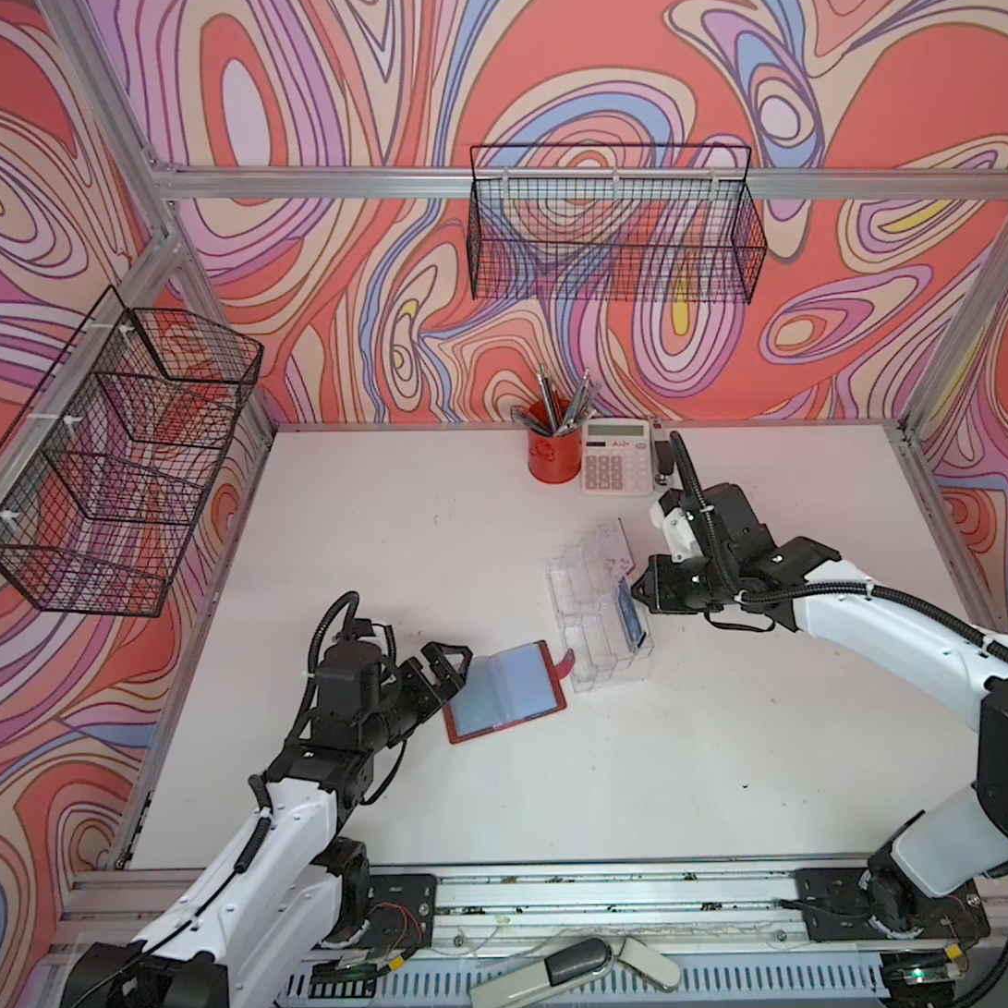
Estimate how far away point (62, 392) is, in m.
0.743
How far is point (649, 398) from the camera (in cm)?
125.9
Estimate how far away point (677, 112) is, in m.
0.896
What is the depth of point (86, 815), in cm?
79.3
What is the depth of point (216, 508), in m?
1.110
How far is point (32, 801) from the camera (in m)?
0.713
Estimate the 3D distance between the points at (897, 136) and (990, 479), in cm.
52.7
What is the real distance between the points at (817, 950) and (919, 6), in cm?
107.6
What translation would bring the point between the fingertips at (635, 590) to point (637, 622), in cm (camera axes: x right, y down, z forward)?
0.2, 3.7, -1.6
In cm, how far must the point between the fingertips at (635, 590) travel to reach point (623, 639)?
7.5
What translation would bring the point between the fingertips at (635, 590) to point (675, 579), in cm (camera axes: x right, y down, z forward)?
3.5, -2.8, -10.3
